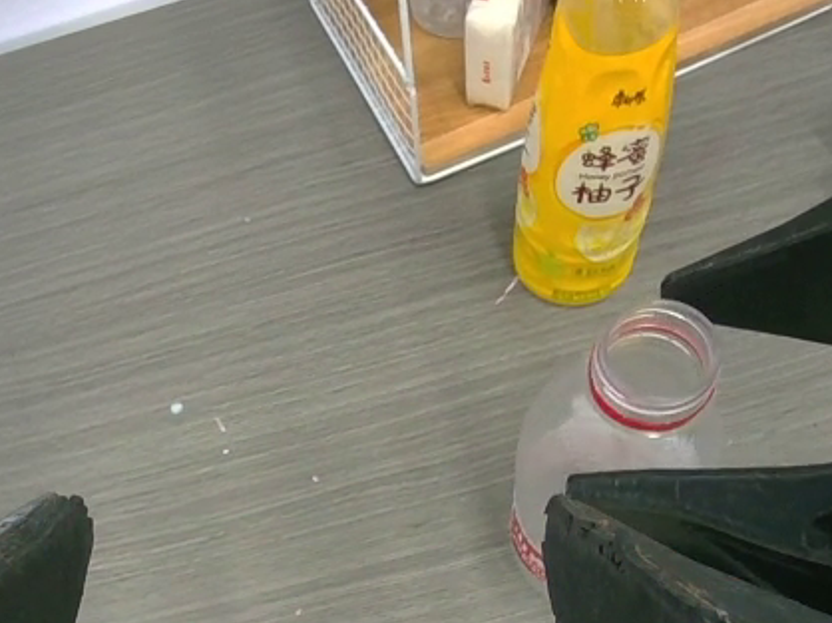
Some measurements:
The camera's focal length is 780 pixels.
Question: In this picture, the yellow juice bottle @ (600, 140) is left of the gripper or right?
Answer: right

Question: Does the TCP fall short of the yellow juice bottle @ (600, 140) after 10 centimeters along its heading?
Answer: yep

